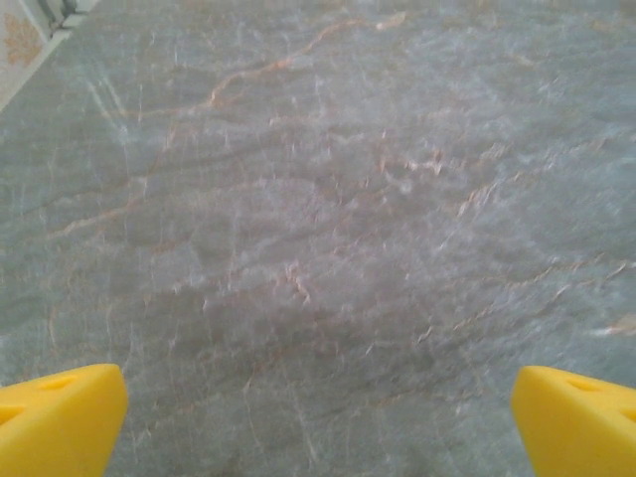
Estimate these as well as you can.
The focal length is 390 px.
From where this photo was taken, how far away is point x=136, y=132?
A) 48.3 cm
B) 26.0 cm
B

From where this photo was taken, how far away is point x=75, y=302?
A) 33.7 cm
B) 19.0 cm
B

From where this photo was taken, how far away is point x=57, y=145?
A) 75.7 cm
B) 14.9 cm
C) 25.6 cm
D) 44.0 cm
C

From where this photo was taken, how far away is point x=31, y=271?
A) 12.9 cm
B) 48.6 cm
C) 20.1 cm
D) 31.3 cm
C

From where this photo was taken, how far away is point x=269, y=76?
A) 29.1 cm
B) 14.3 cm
A

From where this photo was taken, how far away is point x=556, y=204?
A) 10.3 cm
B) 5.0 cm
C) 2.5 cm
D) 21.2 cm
D

